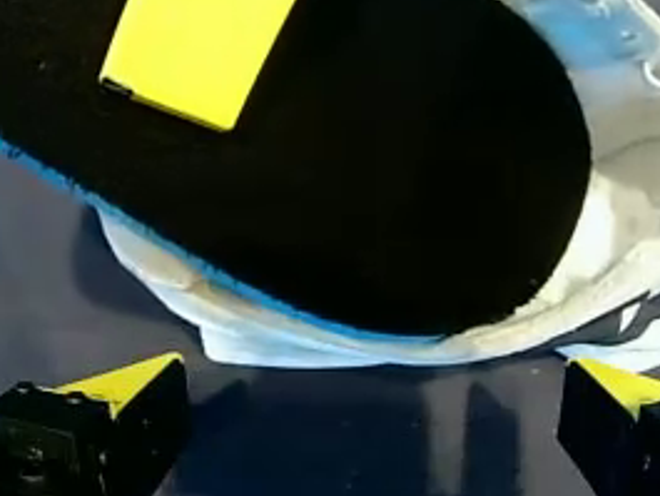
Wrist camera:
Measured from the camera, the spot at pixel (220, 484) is 7.4 in away.
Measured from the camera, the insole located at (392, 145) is 3.6 in away.
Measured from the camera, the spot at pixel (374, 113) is 3.5 in away.
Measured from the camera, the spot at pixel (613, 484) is 3.5 in away.
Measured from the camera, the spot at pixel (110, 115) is 2.6 in away.
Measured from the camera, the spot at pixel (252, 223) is 3.1 in away.
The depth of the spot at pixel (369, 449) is 7.4 in.
